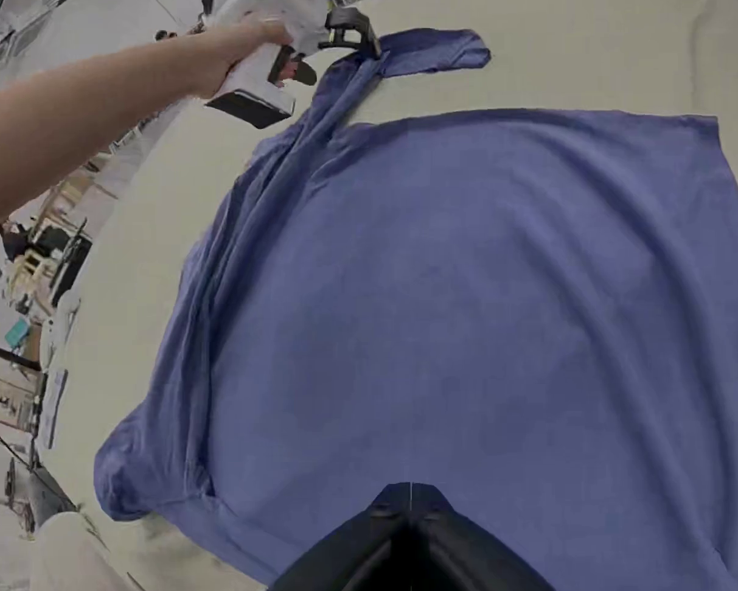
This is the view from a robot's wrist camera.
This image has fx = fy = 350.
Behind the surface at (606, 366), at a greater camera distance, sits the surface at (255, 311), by 136 mm.
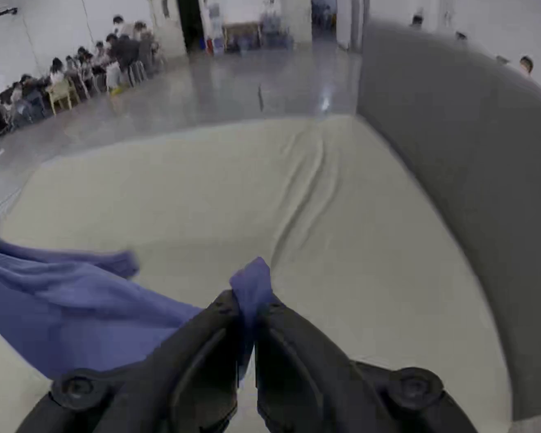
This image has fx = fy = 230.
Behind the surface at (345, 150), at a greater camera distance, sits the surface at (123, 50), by 2014 mm.
